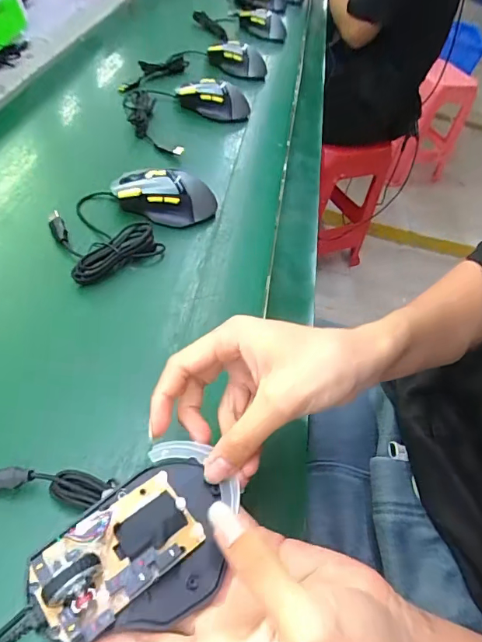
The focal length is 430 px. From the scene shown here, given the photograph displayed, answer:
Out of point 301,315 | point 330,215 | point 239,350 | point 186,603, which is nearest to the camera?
point 186,603

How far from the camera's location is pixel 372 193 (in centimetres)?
149.8

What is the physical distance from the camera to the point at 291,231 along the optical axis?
1.669ft

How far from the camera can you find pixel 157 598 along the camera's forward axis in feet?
0.714

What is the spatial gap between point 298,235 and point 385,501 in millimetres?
294

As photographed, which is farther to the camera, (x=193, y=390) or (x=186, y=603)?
(x=193, y=390)

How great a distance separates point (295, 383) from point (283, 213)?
33.9 centimetres

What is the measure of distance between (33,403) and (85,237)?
0.650 ft

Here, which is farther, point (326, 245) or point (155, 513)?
point (326, 245)

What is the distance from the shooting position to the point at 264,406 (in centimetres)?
24.4

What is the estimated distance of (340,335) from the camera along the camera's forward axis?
26.5 centimetres

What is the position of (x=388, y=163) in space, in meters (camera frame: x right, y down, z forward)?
(0.478, -0.511, 1.400)

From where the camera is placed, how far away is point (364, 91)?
1.133 m

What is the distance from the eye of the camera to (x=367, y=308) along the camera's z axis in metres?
1.463

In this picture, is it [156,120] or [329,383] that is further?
[156,120]

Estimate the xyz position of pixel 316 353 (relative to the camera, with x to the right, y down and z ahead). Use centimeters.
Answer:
(4.5, 1.9, 25.5)

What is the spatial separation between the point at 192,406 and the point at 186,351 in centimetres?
3.9

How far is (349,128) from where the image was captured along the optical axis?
1.171 metres

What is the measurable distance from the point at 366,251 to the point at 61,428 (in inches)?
54.24

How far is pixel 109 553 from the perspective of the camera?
0.719 feet

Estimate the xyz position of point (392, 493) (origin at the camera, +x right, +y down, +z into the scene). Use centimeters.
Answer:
(13.1, 14.9, 37.2)

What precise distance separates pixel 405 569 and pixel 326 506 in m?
0.094

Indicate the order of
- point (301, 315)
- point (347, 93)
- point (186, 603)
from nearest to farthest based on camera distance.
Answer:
point (186, 603) → point (301, 315) → point (347, 93)
